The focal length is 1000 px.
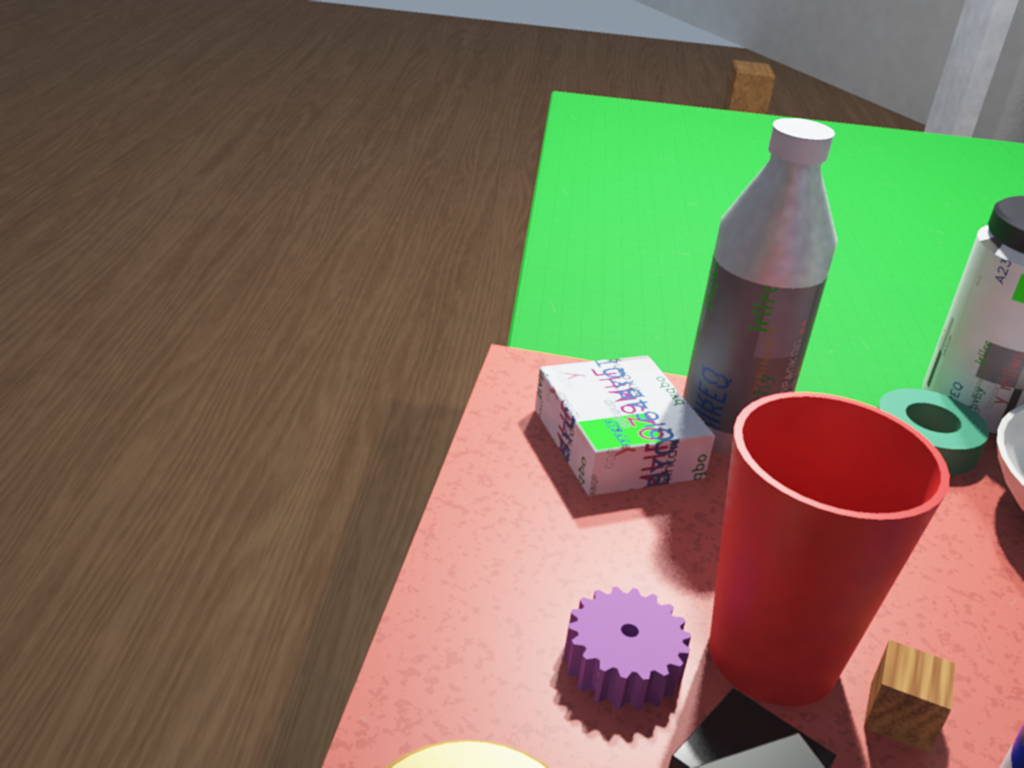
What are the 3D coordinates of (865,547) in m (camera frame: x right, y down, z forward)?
(0.127, 0.059, 0.359)

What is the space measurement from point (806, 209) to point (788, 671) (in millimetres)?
228

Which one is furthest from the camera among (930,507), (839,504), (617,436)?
(617,436)

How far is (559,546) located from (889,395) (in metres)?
0.245

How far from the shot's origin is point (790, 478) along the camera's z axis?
432 mm

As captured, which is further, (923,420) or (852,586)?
(923,420)

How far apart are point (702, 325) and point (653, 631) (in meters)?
0.194

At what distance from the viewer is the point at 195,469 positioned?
1.715m

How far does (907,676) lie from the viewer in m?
0.405

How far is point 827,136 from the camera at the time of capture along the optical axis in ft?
1.608

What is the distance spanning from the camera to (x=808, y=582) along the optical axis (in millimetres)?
374

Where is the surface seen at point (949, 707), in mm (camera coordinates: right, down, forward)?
(173, 128, 393)

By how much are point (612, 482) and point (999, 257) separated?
0.257 metres

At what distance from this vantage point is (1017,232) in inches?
21.78

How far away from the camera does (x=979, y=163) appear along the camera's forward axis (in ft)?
3.501

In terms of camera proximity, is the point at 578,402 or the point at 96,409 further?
the point at 96,409

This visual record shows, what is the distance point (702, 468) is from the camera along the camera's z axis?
0.544 metres
